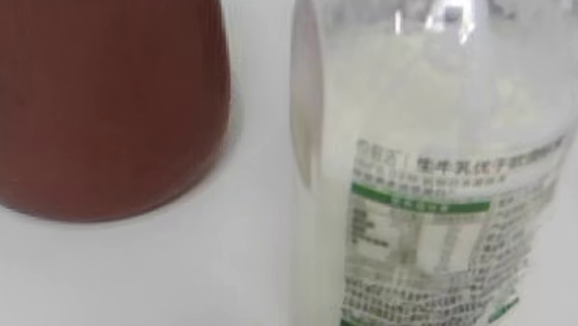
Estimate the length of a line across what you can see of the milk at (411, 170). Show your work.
Actual size ≈ 4.8 cm
Endpoints: (299, 170), (560, 170)
Size in the image = 560 - 299 = 261 px
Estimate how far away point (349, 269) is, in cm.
14.7
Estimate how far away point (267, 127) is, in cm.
26.5
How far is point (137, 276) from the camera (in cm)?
21.6
